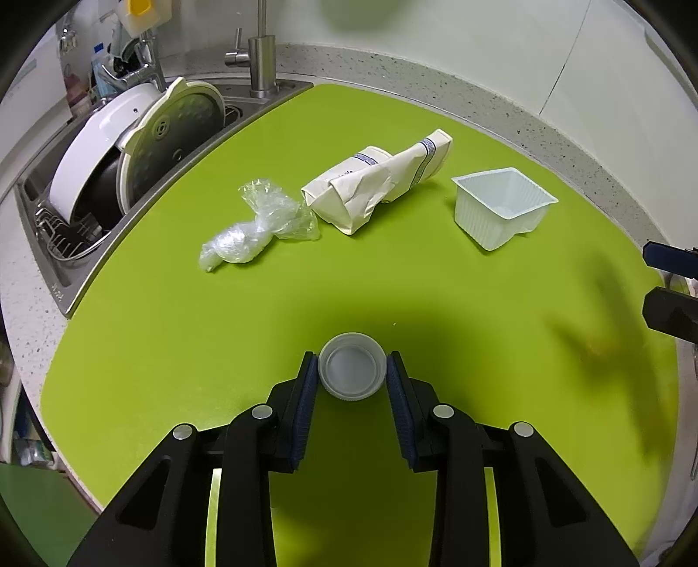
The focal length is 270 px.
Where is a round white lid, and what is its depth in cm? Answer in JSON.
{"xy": [352, 365], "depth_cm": 11.9}
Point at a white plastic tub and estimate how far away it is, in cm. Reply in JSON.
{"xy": [497, 203], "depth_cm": 19.4}
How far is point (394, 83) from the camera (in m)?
0.290
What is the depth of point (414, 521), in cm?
9.6
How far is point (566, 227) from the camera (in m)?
0.217
